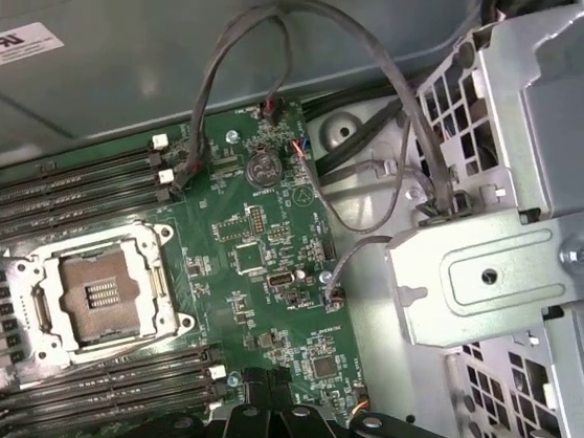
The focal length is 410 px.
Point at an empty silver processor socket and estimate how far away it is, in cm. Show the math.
Position in the image: (103, 293)
Edges: (16, 316), (165, 279)
Apparent size = √((165 − 16)² + (316 − 279)²) = 154 px
True size ≈ 9.9 cm
Distance = focal length × true size ÷ apparent size = 410 × 9.9 ÷ 154 = 26.4 cm
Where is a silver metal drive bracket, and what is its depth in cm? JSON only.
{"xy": [480, 277], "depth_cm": 16.4}
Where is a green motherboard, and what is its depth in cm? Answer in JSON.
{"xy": [271, 262], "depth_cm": 25.0}
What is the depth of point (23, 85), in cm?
17.3
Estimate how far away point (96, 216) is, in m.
0.252
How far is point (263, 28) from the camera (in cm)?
17.3
